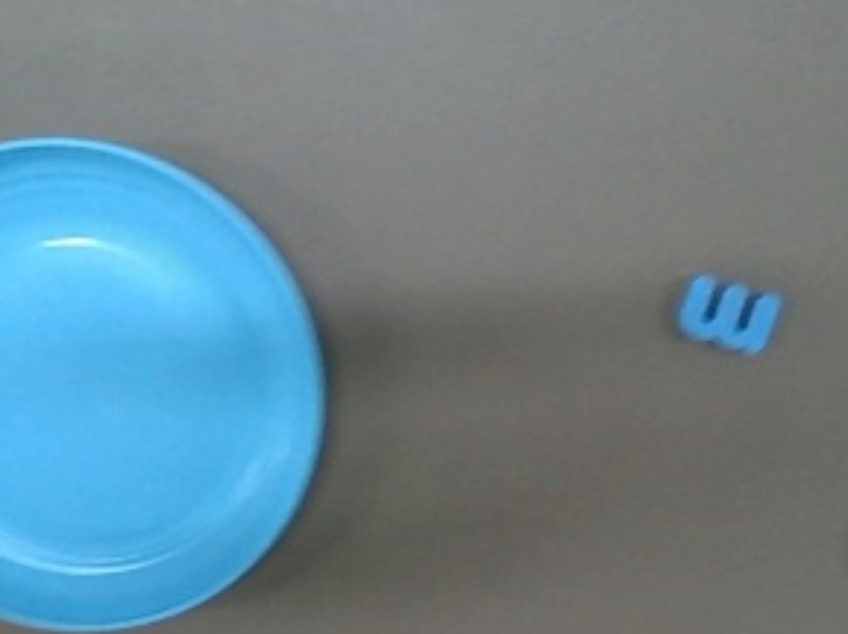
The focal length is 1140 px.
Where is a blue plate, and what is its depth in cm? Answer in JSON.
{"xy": [68, 374], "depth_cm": 46.0}
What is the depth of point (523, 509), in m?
0.479
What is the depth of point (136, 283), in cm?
44.9
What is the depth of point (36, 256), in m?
0.448
